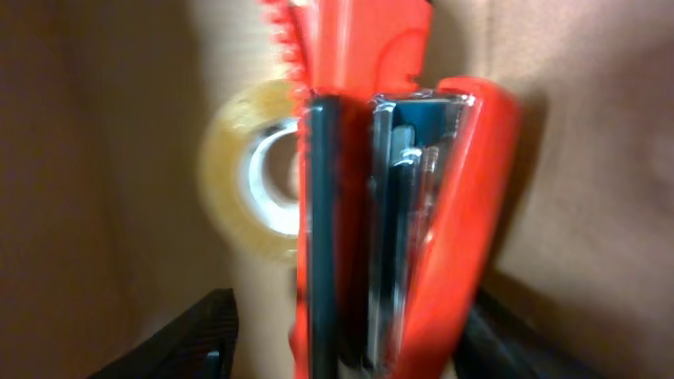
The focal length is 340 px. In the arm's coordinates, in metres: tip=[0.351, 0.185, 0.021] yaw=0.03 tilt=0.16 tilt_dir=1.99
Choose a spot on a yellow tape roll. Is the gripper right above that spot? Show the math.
Yellow tape roll: pixel (254, 214)
Spot straight below the gripper: (338, 265)
Gap right in the picture: about -0.028 m
Gap up in the picture: about 0.020 m
Picture right, in the arm's axes = (cos(yaw), sin(yaw)) = (cos(0.03), sin(0.03)) = (1.000, 0.030)
Picture up, in the arm's axes = (-sin(yaw), cos(yaw)) = (-0.030, 1.000)
Move = gap right * picture right + gap up * picture up = -0.028 * (1.000, 0.030) + 0.020 * (-0.030, 1.000) = (-0.029, 0.019) m
Goal = tip + move = (0.351, 0.185) + (-0.029, 0.019) = (0.322, 0.204) m
Distance to move = sqrt((-0.029)^2 + 0.019^2) = 0.035 m
Lined up (within 0.02 m)? 0.035 >= 0.02, so no
